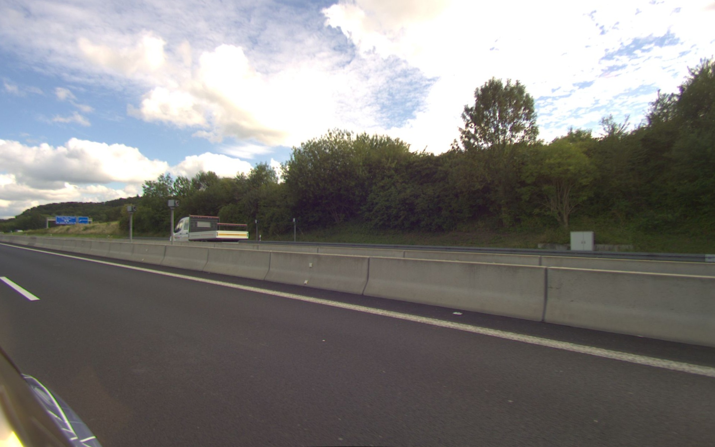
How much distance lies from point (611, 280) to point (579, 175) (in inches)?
823

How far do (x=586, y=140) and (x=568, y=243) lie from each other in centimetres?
822

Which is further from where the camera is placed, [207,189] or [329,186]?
[207,189]

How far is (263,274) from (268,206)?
35.1 metres

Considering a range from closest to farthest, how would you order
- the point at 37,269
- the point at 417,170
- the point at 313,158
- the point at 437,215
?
the point at 37,269, the point at 437,215, the point at 417,170, the point at 313,158

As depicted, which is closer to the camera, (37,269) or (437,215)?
(37,269)

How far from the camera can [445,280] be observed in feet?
22.2

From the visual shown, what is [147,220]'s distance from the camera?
63.6 meters

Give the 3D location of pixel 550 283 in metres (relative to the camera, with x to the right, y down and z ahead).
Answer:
(3.01, 0.90, 5.64)

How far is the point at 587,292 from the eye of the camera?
17.4 ft

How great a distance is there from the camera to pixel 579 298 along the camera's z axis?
535cm

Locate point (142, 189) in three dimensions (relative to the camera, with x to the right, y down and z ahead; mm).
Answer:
(-36694, -5592, 65096)

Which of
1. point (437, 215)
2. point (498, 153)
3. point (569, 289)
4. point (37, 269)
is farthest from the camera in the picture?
point (437, 215)

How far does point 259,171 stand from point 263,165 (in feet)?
4.46

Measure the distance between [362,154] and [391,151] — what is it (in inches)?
108

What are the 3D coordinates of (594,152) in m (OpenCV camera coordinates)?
(17.31, -4.81, 26.48)

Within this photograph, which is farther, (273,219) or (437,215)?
(273,219)

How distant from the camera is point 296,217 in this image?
3935cm

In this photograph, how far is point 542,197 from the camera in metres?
28.0

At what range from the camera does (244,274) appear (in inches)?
426

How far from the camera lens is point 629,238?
2113 centimetres

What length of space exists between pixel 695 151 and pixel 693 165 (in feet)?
7.29

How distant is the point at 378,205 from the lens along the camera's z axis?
109ft
